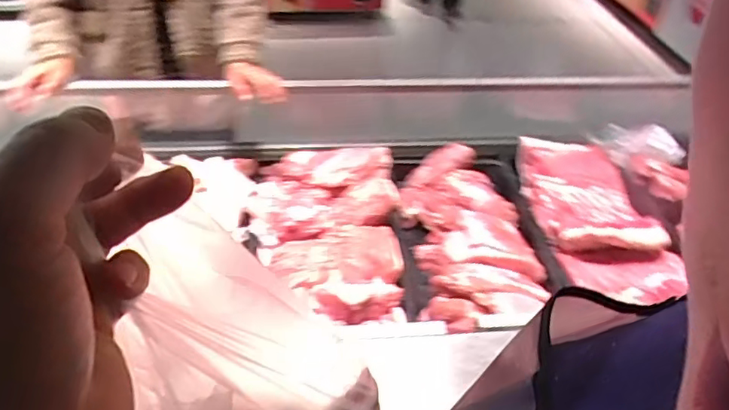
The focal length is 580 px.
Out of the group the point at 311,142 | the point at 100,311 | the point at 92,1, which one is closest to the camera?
the point at 100,311

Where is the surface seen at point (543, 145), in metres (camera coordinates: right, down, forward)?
(0.449, -0.150, 1.454)

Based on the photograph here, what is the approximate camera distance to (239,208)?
4.121 ft

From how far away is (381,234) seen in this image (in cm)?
122.7

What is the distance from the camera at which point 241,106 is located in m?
1.345

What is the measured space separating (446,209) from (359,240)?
0.785ft

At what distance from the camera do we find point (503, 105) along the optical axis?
1.481 metres

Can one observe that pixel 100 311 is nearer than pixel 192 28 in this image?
Yes

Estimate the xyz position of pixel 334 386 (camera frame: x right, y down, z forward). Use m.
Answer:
(-0.037, 0.226, 0.721)

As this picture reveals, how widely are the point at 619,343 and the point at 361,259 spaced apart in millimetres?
865

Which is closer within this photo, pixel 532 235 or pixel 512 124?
pixel 532 235

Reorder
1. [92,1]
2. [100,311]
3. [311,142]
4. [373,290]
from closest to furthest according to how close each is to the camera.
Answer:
[100,311], [373,290], [92,1], [311,142]

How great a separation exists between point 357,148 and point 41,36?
733 millimetres

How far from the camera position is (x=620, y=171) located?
4.747 feet

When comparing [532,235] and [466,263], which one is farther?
[532,235]

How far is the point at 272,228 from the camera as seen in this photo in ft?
4.038

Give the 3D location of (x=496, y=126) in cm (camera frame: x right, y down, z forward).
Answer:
(34.7, -20.4, 151.8)

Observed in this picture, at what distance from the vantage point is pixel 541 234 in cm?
127.9

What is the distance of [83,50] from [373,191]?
714 millimetres

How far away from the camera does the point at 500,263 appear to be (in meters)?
1.180

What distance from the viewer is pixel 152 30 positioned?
127.0 centimetres

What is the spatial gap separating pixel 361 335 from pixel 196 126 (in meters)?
0.884

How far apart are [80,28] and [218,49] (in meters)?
0.294
